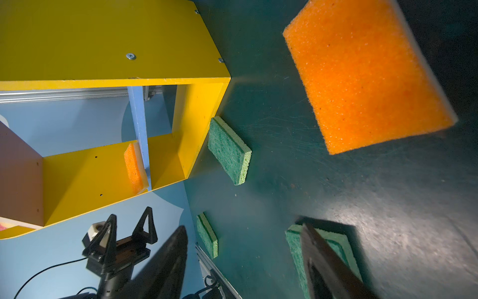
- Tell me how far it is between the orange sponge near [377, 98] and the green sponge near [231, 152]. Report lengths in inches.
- Around 8.3 in.
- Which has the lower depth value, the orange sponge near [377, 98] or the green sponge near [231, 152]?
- The closer one is the orange sponge.
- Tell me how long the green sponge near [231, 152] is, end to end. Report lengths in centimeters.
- 11.8 cm or so.
